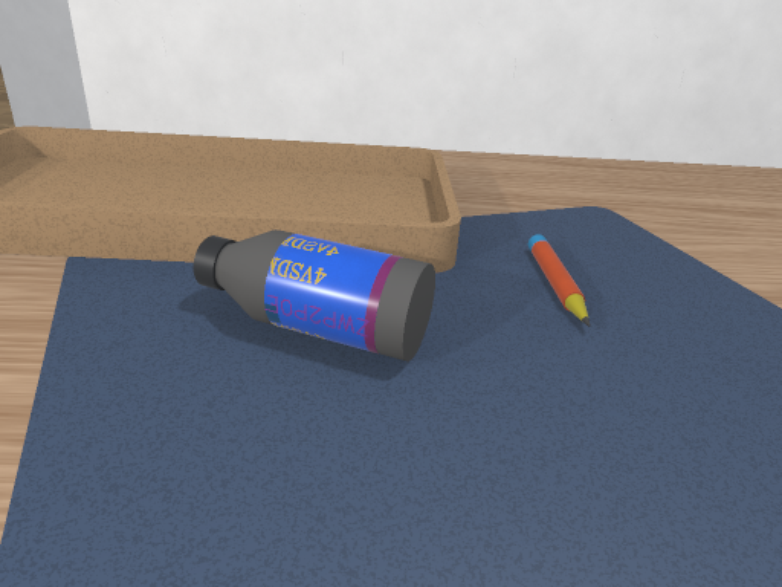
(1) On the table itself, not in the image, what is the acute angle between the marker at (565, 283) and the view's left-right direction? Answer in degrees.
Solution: 87
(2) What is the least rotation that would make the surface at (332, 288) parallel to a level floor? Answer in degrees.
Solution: 55
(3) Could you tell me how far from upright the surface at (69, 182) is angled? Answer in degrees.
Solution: 90
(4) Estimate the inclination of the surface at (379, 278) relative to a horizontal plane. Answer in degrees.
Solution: 32
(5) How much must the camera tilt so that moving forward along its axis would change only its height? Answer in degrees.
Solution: 61
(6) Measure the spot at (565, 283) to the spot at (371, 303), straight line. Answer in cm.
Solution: 15.0
